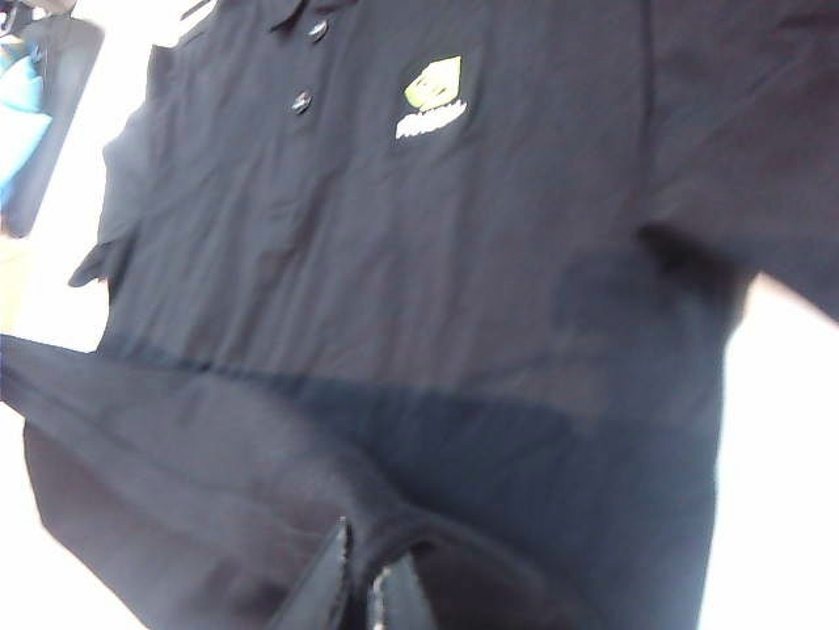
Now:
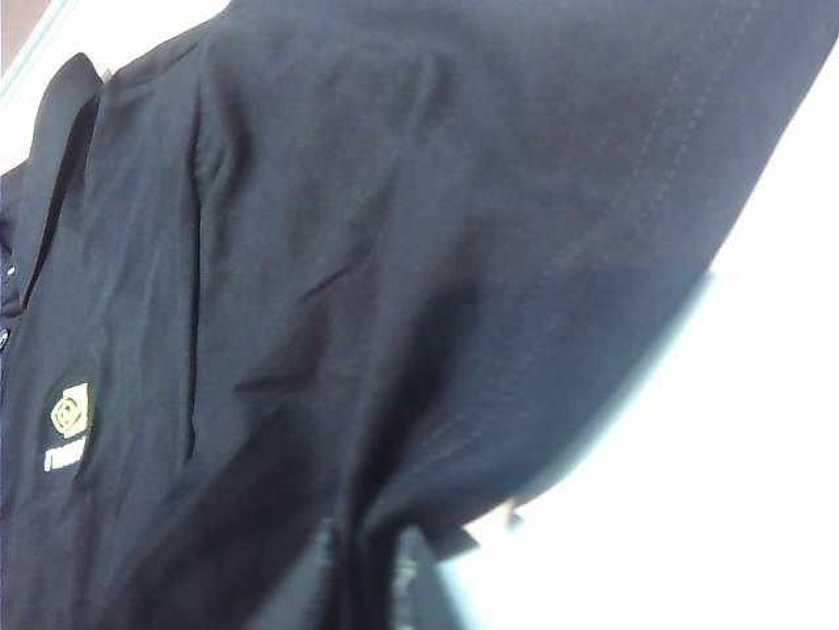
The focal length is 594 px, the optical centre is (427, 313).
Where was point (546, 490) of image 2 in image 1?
out of view
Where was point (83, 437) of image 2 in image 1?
[455, 105]
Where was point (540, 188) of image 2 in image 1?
out of view
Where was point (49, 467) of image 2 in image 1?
[400, 135]
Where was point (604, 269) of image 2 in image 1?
out of view
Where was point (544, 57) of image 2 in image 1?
out of view
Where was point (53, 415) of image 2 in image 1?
[407, 90]
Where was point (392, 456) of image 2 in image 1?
out of view
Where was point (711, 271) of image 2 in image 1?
out of view
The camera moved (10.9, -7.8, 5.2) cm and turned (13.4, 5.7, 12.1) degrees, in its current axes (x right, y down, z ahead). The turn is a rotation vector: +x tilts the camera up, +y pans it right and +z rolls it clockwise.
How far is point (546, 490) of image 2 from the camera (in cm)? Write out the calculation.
In image 1: out of view, so can't triangulate
Estimated depth ≈ 10.9 cm
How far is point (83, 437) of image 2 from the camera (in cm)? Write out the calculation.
In image 1: (455, 105)
Lens distortion: small
Corrected for the turn = (455, 105) rotated by (-13.4, -5.7, -12.1) degrees = (368, 255)
Parallax in x = 368 - 83 = 285 px
Pixels from centre = 368 - 427 = -59 px
Depth = (focal length × move right - pixels from centre × move ahead) / parallax = (594 × 10.9 - (-59) × 5.2) / 285 = (6474.6 - (-306.8)) / 285 = 6781.4 / 285 = 23.8 cm
